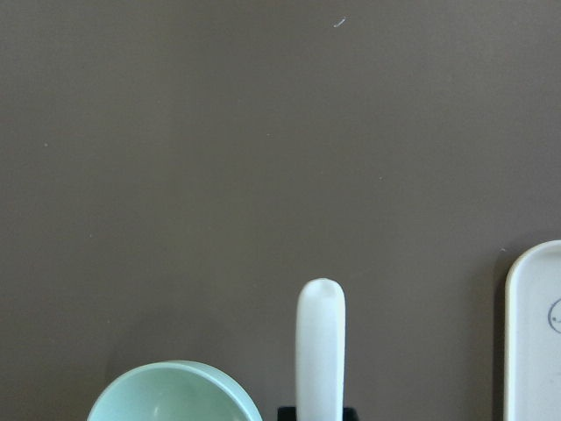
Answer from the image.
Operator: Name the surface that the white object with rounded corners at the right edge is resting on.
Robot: A plain, dark grey-brown surface
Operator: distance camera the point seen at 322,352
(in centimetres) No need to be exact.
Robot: 14 cm.
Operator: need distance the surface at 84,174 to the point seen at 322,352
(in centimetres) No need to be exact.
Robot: 30 cm.
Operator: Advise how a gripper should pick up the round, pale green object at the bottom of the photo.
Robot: Grip it gently by its rim or around its sides, keeping it upright in case there is something inside.
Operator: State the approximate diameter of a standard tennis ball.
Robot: About 6.7 centimetres
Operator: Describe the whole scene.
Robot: A wrist or gripper camera looks down at a mostly empty, dark grey-brown surface. A round, pale green cup or bowl is partly visible at the bottom left, and a white, rounded-corner object like a tray or dish is cut off at the right edge. A white, round-tipped piece, probably part of the gripper, sticks up from the bottom edge.
